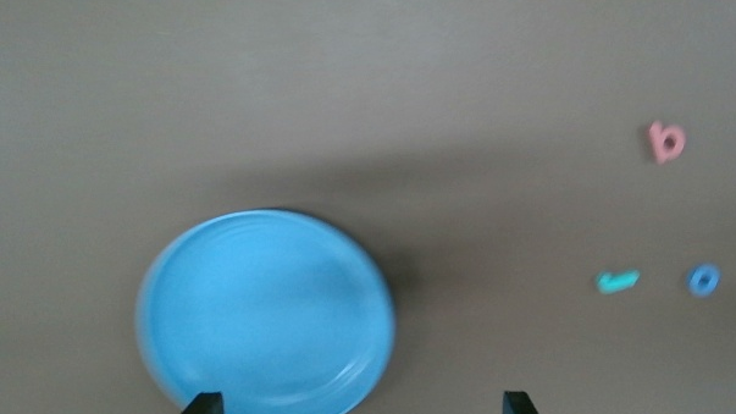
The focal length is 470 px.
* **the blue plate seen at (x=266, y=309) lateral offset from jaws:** left: 0.10 meters
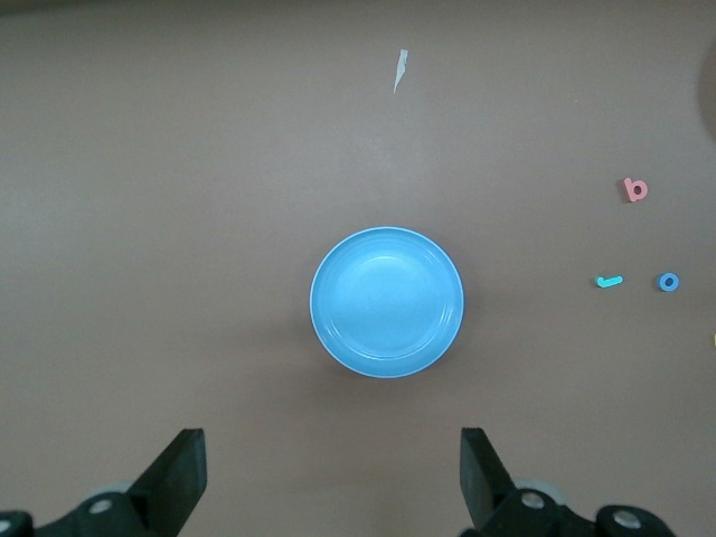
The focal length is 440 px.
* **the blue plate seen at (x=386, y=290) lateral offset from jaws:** right: 0.04 meters
